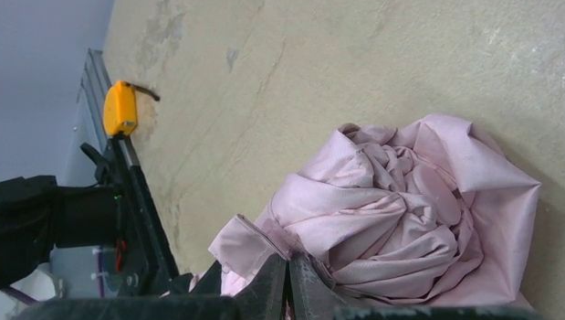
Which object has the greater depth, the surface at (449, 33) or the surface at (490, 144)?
surface at (449, 33)
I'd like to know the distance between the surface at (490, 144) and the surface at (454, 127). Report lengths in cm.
1.5
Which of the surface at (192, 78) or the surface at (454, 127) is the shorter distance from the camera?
surface at (454, 127)
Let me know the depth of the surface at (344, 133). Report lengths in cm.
14.3
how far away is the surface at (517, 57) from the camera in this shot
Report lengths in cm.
13.4
